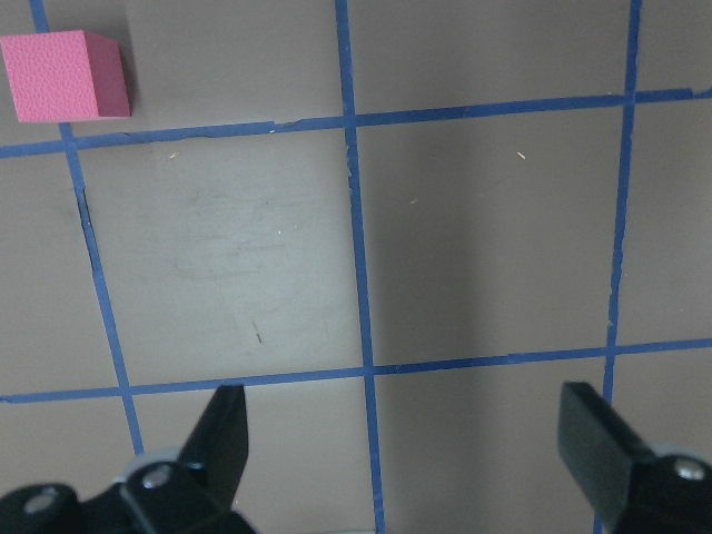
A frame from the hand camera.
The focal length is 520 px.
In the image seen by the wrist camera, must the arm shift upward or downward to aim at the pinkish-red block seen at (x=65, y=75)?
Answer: Up.
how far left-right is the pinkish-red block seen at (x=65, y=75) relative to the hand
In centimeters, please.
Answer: Left: 23.2 centimetres.
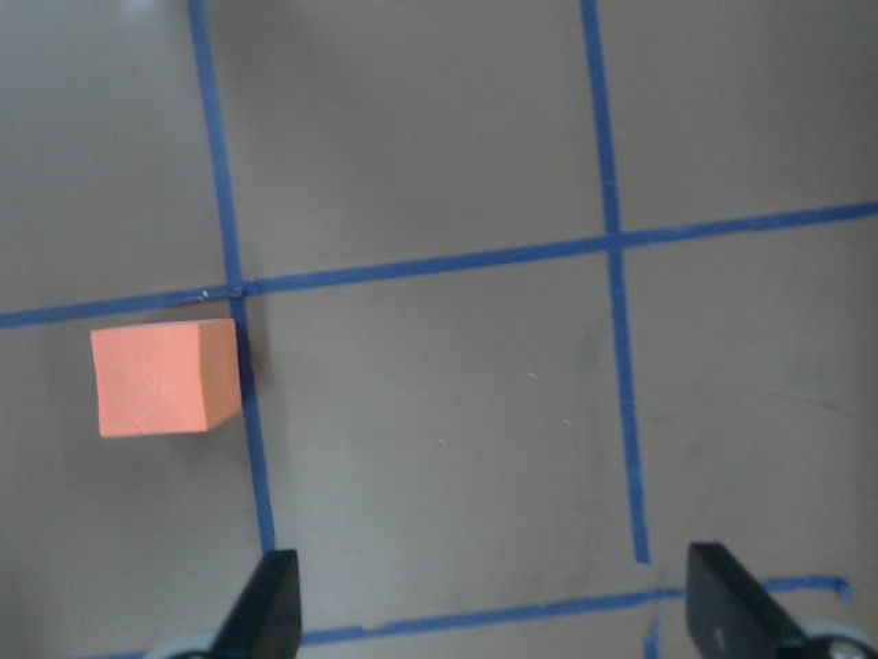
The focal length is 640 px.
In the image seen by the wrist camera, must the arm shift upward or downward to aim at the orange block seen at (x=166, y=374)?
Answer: Up.
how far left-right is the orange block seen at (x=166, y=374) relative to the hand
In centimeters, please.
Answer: Left: 16.4 centimetres.
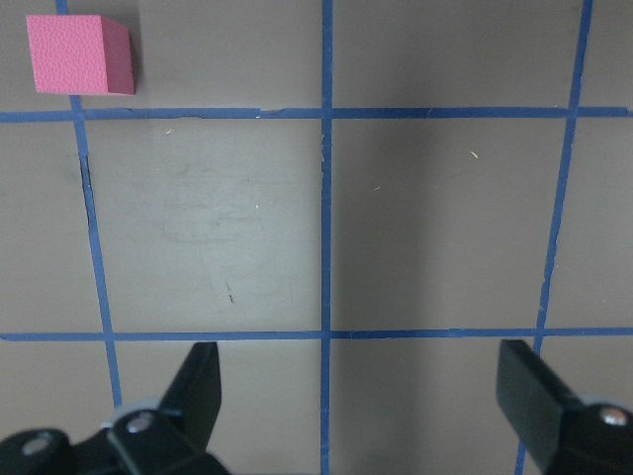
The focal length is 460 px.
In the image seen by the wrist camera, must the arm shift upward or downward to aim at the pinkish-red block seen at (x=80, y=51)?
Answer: Up.
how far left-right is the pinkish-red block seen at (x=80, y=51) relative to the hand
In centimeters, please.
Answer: Left: 21.5 centimetres.
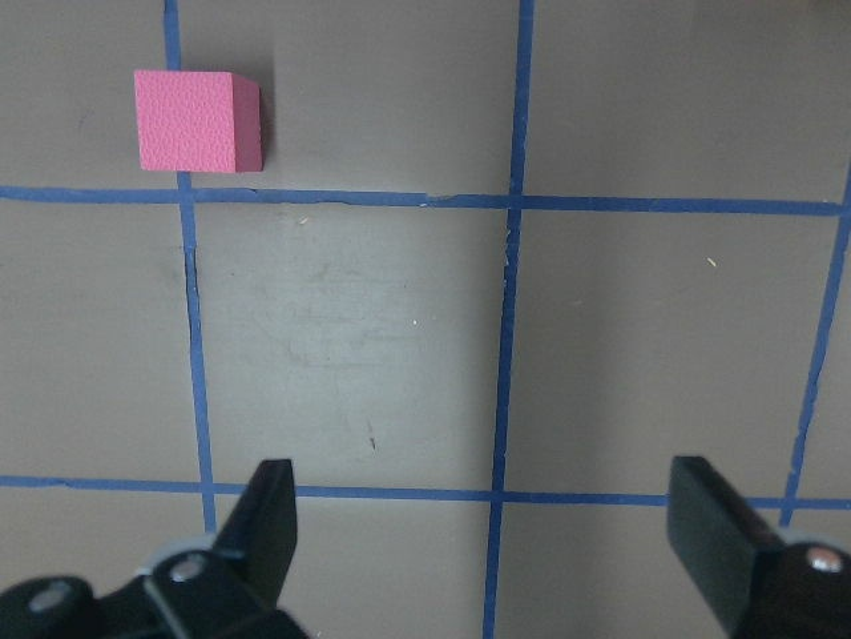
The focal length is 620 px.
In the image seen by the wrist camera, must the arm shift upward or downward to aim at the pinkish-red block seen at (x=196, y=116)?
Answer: Up.
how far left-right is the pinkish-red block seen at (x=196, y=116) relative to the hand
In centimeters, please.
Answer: Left: 16.5 centimetres.
